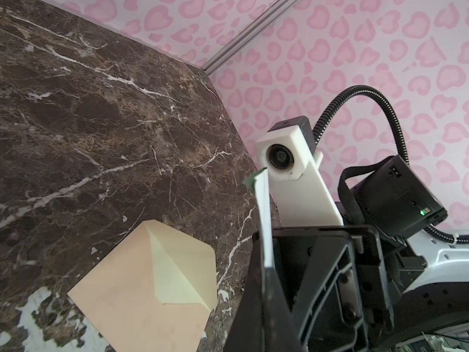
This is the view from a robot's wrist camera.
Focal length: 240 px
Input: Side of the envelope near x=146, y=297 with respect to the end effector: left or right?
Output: Left for the envelope near x=146, y=297.
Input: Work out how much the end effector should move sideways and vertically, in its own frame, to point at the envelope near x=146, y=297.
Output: Move 5.3 inches left and 7.5 inches down.
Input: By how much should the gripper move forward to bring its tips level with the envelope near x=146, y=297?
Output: Roughly 4.6 inches ahead of the tips.
